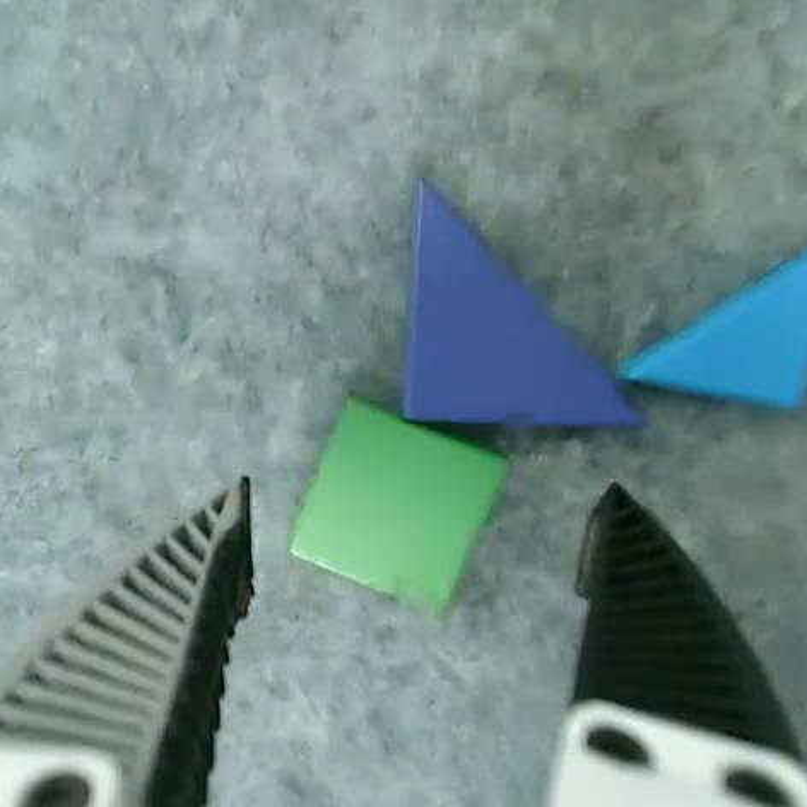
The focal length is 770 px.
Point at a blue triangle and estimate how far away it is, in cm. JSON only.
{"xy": [753, 337], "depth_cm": 14.9}
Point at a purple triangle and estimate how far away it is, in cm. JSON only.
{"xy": [488, 337], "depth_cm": 15.3}
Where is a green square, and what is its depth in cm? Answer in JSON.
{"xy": [399, 501], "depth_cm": 15.7}
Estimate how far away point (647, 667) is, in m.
0.086
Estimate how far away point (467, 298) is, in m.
0.153
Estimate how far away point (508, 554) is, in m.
0.167
